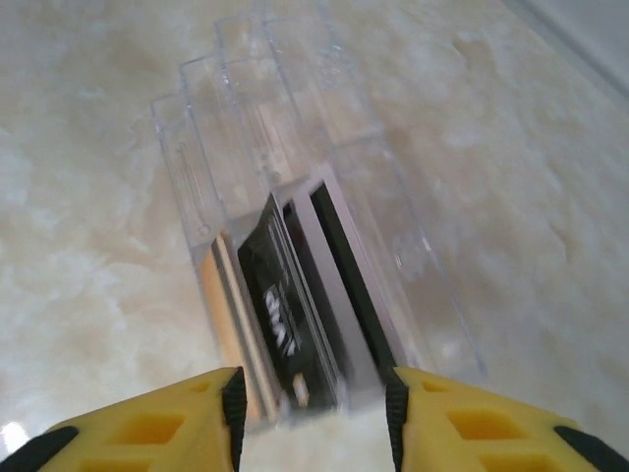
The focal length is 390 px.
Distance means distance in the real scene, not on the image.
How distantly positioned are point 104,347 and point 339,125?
20.4 centimetres

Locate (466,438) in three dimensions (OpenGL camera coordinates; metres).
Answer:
(0.028, -0.037, -0.071)

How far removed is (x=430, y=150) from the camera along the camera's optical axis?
268mm

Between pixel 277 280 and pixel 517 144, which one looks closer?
pixel 277 280

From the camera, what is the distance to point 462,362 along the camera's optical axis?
228 millimetres

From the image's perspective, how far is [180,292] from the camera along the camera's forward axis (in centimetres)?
23.2

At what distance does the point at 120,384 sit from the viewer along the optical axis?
21.5 centimetres

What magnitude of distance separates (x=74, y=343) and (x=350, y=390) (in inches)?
6.55

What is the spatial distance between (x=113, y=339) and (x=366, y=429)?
15.3cm

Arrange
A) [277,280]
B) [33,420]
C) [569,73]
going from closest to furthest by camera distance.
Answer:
[277,280] < [33,420] < [569,73]

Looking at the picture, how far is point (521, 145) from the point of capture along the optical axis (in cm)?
27.3

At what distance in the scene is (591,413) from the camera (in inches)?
8.78

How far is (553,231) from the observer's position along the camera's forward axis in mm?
255

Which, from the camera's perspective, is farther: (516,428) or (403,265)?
(403,265)

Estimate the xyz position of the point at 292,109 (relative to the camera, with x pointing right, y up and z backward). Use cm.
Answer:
(-1.6, 9.2, -27.2)

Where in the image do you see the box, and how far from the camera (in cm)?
(257, 118), 26.9 cm

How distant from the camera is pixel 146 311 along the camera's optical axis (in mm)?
228

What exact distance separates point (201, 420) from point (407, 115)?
0.26 metres
